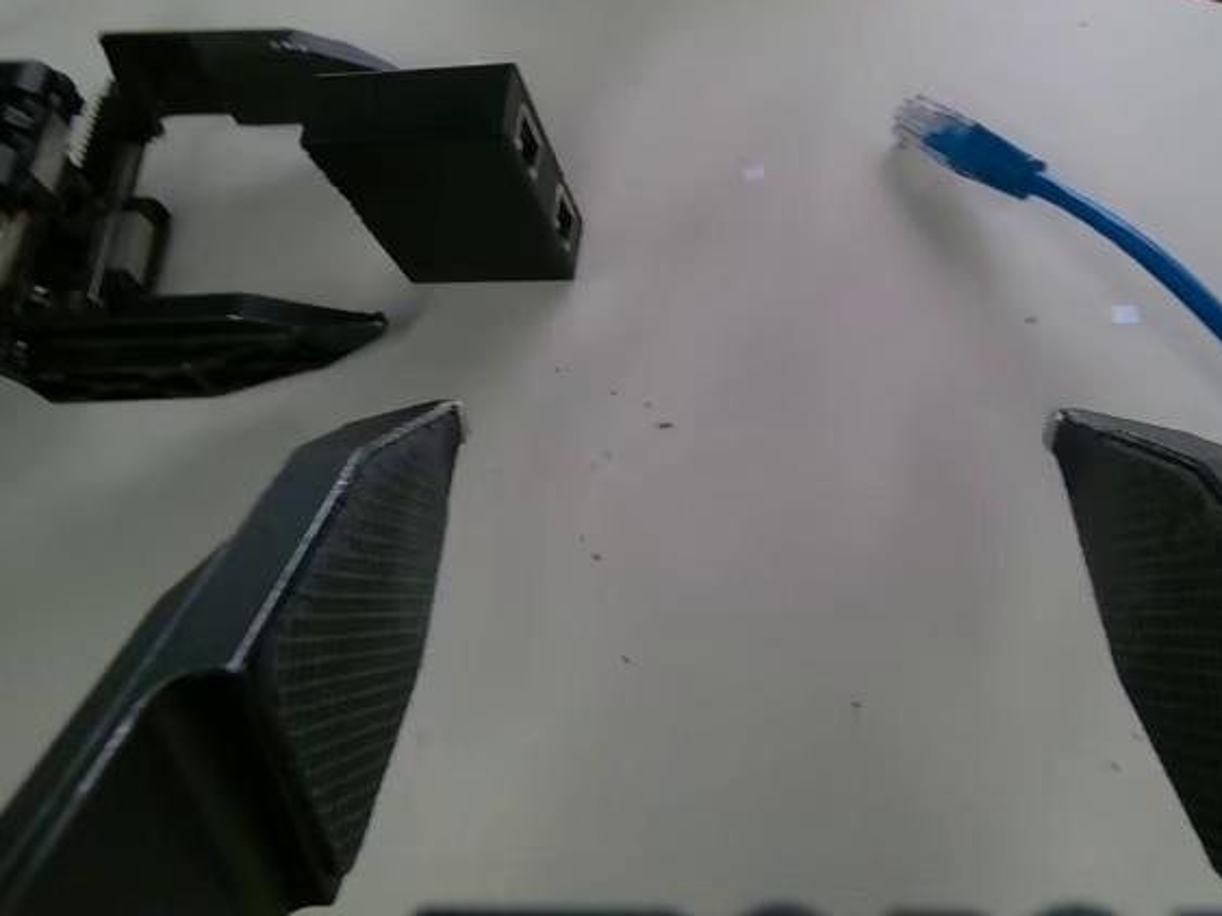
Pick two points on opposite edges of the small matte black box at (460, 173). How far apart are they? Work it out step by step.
Real span ≈ 5.0 cm
Edges: (329, 177), (561, 171)
Apparent span = √((561 - 329)² + (177 - 171)²) = 232 px
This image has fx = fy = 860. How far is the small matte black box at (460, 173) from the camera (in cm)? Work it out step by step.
Distance = focal length · real span / apparent span = 860 · 5.0 / 232 = 18.5 cm
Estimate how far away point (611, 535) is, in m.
0.182
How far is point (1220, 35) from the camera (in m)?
0.214
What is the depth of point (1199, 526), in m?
0.072
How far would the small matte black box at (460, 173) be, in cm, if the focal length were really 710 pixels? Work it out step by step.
Distance = focal length · real span / apparent span = 710 · 5.0 / 232 = 15.3 cm
